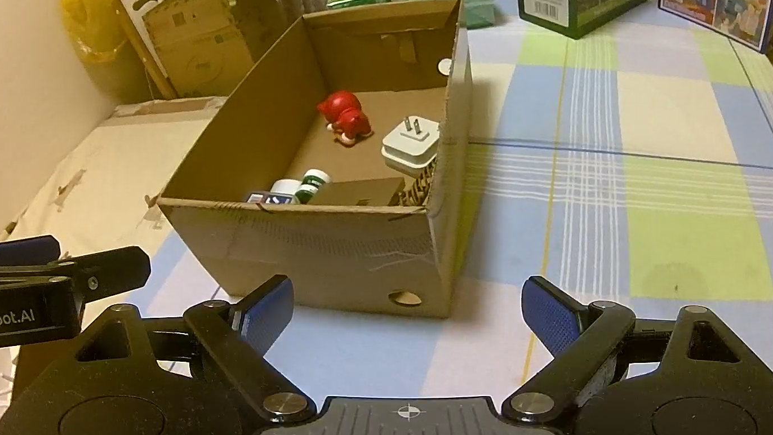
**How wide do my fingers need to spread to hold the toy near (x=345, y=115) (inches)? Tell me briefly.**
That'd be about 1.8 in.

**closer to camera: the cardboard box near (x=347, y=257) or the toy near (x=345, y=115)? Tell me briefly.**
The nearer one is the cardboard box.

